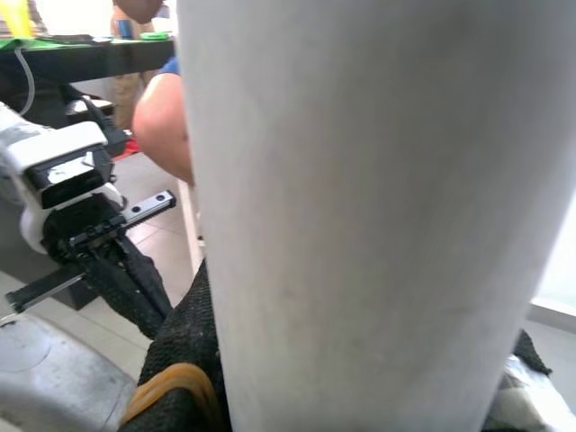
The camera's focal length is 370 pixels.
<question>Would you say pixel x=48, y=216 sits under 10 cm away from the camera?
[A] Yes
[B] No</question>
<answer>[B]</answer>
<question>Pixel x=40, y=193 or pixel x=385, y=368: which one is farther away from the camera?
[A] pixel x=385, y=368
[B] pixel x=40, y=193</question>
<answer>[B]</answer>
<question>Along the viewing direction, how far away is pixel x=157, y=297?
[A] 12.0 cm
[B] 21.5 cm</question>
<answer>[B]</answer>
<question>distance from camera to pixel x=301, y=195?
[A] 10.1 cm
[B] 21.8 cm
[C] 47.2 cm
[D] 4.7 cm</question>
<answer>[D]</answer>
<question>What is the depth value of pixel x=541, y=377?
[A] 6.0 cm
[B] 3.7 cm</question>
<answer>[A]</answer>
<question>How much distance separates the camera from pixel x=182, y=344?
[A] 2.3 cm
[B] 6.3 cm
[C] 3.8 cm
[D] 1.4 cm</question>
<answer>[B]</answer>
